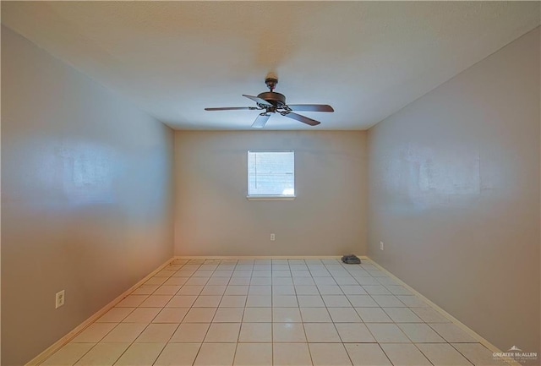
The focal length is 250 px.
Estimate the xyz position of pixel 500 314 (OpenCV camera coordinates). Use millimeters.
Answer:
(1685, 965, 1793)

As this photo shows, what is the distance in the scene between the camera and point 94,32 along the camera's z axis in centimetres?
158

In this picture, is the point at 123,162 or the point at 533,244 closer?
the point at 533,244

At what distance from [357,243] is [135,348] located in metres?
3.55

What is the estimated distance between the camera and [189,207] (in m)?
4.30

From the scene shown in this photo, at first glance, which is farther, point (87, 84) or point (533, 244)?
point (87, 84)

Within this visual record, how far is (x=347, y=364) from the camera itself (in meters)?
1.72

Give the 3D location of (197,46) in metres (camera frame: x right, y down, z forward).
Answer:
(-0.52, -0.96, 1.74)

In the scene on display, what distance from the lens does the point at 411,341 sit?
199cm

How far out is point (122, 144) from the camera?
2.79 metres

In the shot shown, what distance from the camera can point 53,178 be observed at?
1.87 meters

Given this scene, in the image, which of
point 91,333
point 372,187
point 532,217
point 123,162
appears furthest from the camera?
point 372,187

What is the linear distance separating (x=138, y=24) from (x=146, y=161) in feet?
7.10

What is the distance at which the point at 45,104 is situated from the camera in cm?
181

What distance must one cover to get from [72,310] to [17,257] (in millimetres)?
736

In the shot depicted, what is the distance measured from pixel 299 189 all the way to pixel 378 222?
137 centimetres

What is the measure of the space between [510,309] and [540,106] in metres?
1.38

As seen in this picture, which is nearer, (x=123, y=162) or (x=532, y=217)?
(x=532, y=217)

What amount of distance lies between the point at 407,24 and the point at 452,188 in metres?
1.52

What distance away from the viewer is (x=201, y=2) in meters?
1.32

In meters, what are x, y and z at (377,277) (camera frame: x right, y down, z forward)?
(1.47, 1.30, 3.38)

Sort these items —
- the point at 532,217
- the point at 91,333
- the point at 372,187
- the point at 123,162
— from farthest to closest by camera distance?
the point at 372,187
the point at 123,162
the point at 91,333
the point at 532,217

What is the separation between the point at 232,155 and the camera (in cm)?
432
